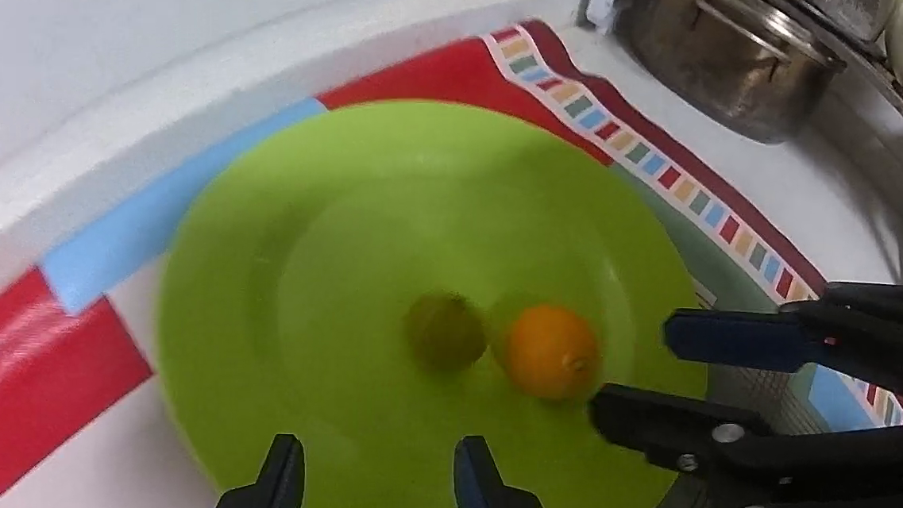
For this image, determine the depth of the green plate. (in m) Round it. Format: JSON
Answer:
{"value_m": 0.19}
Edge to edge, how wide is the yellow-green fruit at (444,325), in m? Round it. Format: JSON
Answer:
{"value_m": 0.03}
What's the camera's distance to the yellow-green fruit at (444,325), in m? Round it. Format: JSON
Answer:
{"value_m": 0.17}
Please report the distance between the lens and the orange-yellow fruit at (549,350). (in m) Round it. Format: JSON
Answer:
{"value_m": 0.16}
